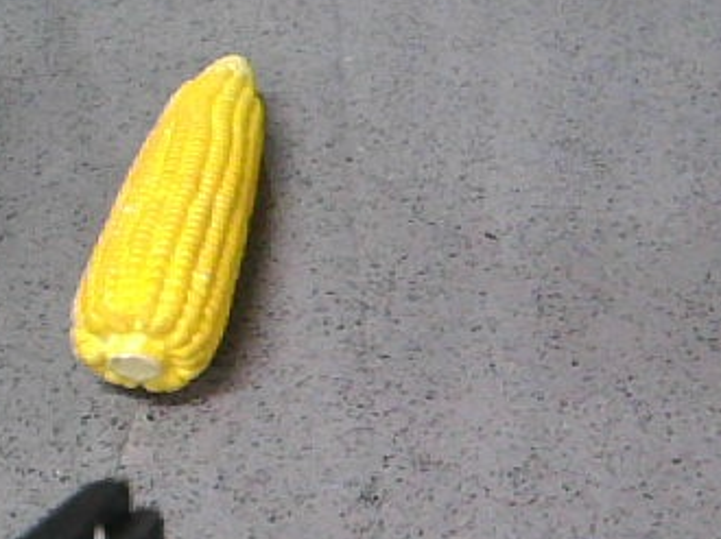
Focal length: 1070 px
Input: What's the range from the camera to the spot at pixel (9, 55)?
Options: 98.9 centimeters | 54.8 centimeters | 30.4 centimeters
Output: 54.8 centimeters
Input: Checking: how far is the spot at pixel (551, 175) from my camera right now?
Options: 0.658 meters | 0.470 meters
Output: 0.470 meters
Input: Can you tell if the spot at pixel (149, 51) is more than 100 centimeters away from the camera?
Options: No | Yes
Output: No
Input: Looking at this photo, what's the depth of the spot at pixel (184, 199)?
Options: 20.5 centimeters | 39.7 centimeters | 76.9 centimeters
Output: 39.7 centimeters
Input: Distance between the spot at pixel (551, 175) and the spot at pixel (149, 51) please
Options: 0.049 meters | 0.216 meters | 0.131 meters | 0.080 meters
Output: 0.216 meters
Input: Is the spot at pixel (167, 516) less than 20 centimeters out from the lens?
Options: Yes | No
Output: No
